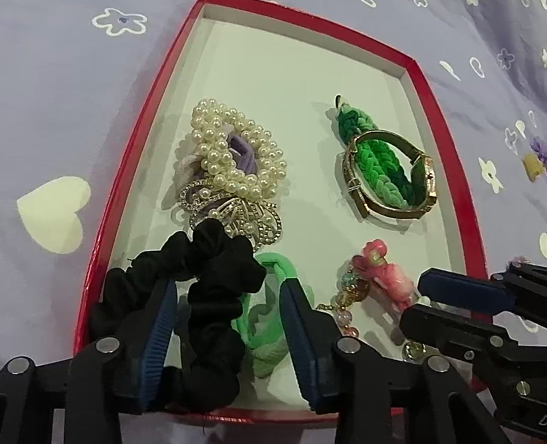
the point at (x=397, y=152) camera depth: 222 mm
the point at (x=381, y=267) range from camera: 149 mm
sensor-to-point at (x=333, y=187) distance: 185 mm
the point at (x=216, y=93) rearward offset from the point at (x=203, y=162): 48 mm
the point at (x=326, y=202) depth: 179 mm
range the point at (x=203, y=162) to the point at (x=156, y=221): 36 mm
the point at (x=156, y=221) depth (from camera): 140 mm
